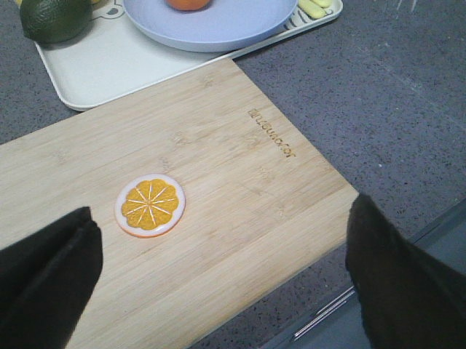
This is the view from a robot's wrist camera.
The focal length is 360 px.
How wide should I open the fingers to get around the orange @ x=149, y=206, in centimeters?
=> 5.8 cm
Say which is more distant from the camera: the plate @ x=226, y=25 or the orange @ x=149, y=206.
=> The plate lies farther out.
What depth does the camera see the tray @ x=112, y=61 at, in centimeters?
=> About 43.1 cm from the camera.
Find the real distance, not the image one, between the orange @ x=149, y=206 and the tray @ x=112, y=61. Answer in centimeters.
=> Roughly 22.0 cm in a straight line.
